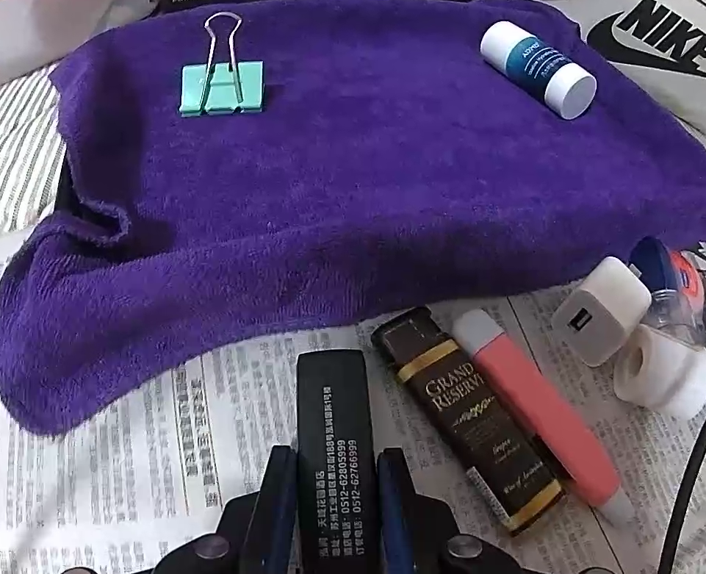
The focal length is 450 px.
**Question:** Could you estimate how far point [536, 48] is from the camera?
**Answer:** 0.239 metres

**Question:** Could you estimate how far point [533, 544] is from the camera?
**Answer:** 0.110 metres

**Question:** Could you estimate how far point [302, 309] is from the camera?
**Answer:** 0.139 metres

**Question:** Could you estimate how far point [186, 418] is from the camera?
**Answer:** 0.125 metres

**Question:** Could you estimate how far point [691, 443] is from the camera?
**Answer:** 0.135 metres

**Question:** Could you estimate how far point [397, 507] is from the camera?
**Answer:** 0.088 metres

